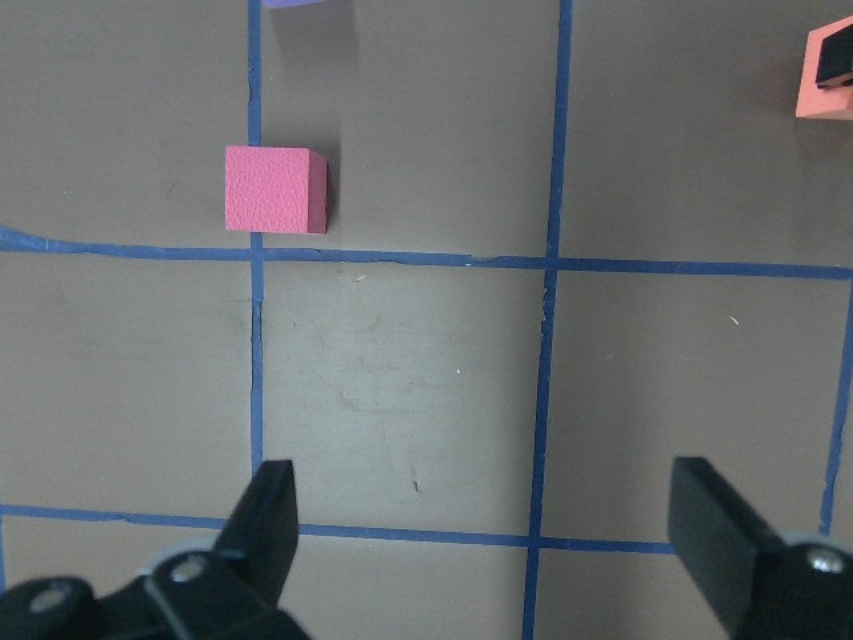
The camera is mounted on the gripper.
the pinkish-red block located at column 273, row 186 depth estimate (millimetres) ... 443
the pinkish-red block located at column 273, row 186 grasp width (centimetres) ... 7.4
